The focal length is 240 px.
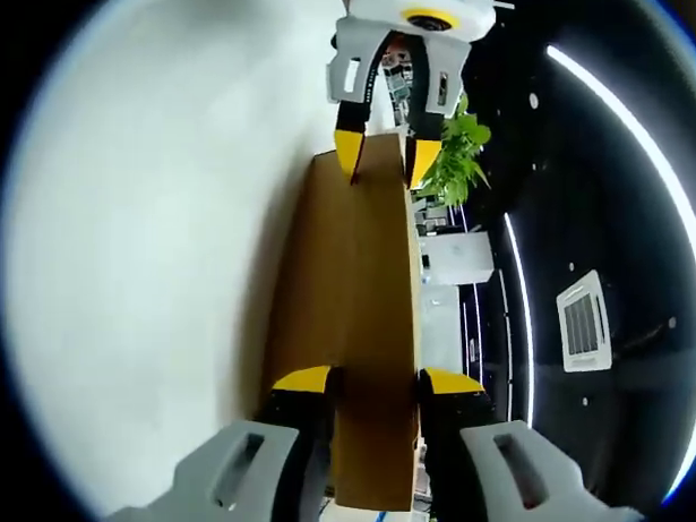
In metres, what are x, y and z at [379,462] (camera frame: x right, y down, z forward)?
(0.013, 0.099, 0.085)

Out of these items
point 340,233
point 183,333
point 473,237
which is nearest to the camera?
point 183,333

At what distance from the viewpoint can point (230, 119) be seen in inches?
4.94

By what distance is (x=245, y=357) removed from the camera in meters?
0.130

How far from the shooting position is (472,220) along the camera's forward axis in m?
4.839

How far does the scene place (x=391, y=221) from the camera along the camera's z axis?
0.156m

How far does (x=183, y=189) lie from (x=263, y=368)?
0.120 metres

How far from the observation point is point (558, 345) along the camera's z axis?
2117 mm

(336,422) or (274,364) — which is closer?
(336,422)

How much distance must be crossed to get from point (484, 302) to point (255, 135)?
19.320 feet

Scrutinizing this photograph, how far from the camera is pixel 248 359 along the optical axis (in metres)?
0.132

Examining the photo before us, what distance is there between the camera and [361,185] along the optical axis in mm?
184

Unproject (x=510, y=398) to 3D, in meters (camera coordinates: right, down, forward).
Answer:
(3.158, 2.746, 3.325)

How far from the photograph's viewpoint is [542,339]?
2542 mm

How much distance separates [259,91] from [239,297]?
0.530ft

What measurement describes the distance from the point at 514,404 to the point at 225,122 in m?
5.310

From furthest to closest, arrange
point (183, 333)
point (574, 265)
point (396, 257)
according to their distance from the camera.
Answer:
1. point (574, 265)
2. point (396, 257)
3. point (183, 333)

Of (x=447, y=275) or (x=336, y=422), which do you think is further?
(x=447, y=275)

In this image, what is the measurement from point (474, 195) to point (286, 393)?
5647mm

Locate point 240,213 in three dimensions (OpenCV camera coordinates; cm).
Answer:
(-7.0, -3.0, 14.1)

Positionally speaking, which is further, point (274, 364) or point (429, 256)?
point (429, 256)

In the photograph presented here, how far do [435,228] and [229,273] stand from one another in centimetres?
569.9

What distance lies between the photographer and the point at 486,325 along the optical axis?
4830 millimetres
